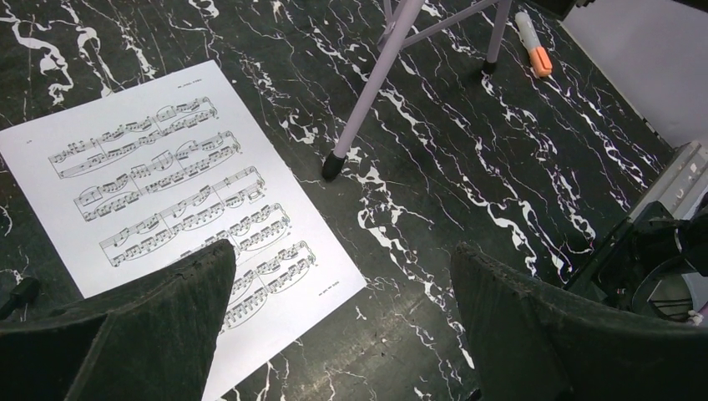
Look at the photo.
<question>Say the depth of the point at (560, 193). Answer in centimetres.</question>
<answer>The camera is 48.7 centimetres from the point at (560, 193).</answer>
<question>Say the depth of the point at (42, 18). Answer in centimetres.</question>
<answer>The camera is 35.7 centimetres from the point at (42, 18).</answer>
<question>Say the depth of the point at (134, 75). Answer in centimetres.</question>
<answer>The camera is 36.5 centimetres from the point at (134, 75).</answer>
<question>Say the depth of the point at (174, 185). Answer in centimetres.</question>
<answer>The camera is 34.2 centimetres from the point at (174, 185).</answer>
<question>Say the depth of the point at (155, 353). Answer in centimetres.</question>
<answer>The camera is 8.8 centimetres from the point at (155, 353).</answer>
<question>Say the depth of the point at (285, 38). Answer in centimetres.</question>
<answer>The camera is 43.7 centimetres from the point at (285, 38).</answer>
